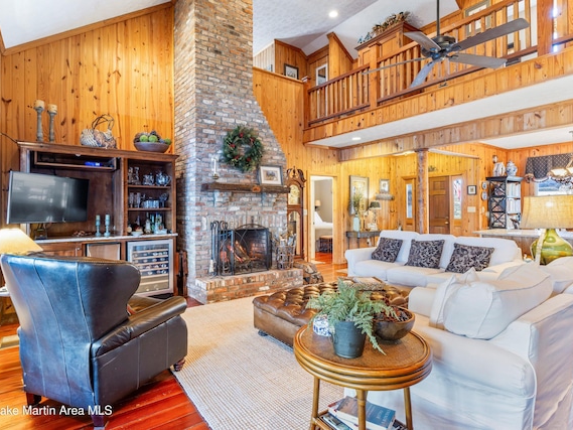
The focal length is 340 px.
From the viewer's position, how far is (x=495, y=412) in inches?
60.5

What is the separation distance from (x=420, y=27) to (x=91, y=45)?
6218 millimetres

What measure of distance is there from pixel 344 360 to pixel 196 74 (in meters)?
4.67

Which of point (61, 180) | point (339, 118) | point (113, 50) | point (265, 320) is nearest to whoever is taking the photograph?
point (265, 320)

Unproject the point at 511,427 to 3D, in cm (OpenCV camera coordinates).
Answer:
(97, 92, 150)

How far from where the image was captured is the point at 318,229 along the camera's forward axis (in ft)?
32.9

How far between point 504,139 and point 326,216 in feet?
17.1

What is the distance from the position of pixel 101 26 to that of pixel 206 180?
2.69m

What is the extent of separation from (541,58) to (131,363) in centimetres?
489

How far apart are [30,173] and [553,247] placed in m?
5.30

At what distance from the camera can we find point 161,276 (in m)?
4.80

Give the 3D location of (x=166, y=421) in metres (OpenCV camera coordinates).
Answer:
(-0.74, 1.27, 2.06)

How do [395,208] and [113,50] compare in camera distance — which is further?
[395,208]

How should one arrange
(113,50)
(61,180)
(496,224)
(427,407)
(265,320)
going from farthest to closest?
(496,224) → (113,50) → (61,180) → (265,320) → (427,407)

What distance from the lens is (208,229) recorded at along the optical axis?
16.3 ft

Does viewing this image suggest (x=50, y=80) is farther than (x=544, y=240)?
Yes

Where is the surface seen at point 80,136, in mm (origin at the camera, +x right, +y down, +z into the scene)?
(-2863, -1088, 4589)

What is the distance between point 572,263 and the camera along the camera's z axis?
2.58 m

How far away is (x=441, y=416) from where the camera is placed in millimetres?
1689

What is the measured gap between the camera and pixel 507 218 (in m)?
8.22

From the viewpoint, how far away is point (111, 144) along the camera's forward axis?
4.46 m

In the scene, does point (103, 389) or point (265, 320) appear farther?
point (265, 320)

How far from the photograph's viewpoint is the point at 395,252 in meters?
5.04
